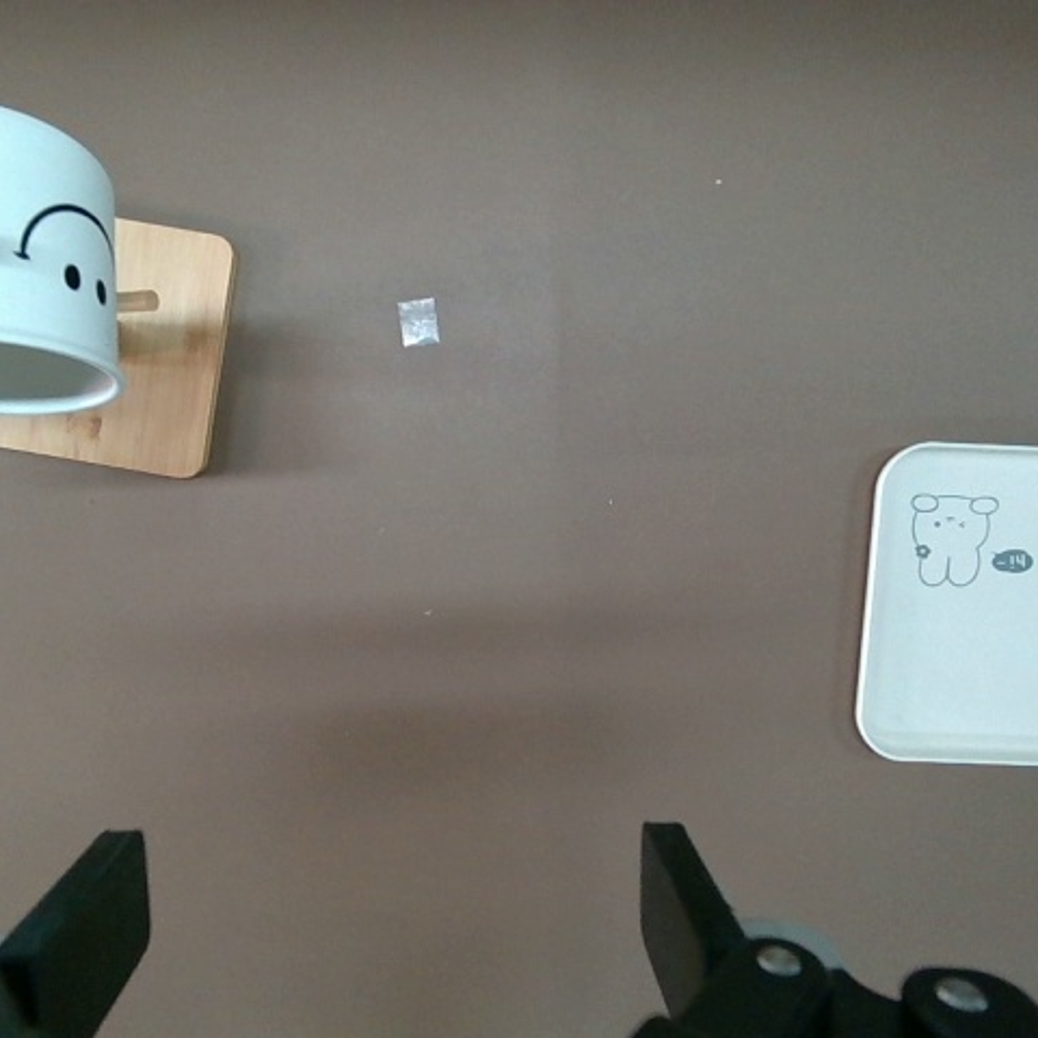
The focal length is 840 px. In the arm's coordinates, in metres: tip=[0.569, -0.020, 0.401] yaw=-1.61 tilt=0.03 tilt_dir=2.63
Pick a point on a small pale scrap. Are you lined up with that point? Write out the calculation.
Small pale scrap: at (420, 323)
Spot straight below the gripper: (445, 552)
Offset right in the image ≈ -0.014 m
Offset up in the image ≈ 0.154 m
Image right, in the arm's axes = (cos(yaw), sin(yaw)) = (cos(-1.61), sin(-1.61)) = (-0.039, -0.999)
Image up, in the arm's axes = (-sin(yaw), cos(yaw)) = (0.999, -0.039)
Move = offset right · image right + offset up · image up = -0.014 · (-0.039, -0.999) + 0.154 · (0.999, -0.039) = (0.154, 0.008) m
Target = tip + move = (0.569, -0.020) + (0.154, 0.008) = (0.723, -0.012) m
Length of the move = √(0.154² + 0.008²) = 0.154 m
Lined up (within 0.02 m)? 0.154 ≥ 0.02, so no
